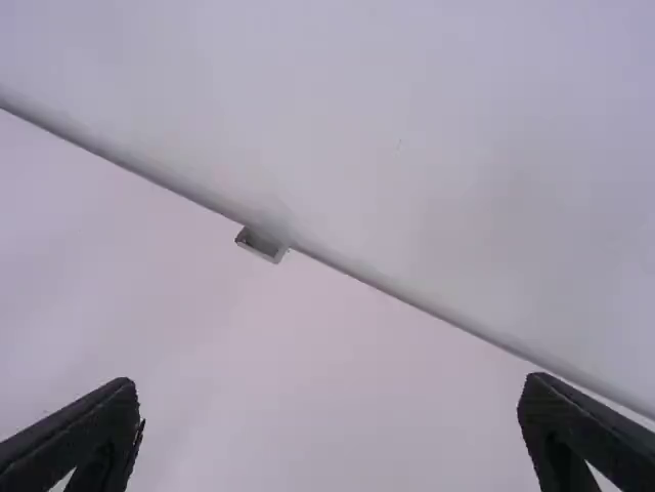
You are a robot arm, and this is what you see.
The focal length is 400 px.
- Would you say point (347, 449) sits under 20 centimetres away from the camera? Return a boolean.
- false
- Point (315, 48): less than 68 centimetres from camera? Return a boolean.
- true
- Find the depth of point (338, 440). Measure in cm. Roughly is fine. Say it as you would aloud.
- forty centimetres
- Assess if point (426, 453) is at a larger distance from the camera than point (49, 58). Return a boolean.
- false
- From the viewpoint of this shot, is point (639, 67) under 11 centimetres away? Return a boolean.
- false
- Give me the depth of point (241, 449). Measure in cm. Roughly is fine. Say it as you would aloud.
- thirty-eight centimetres
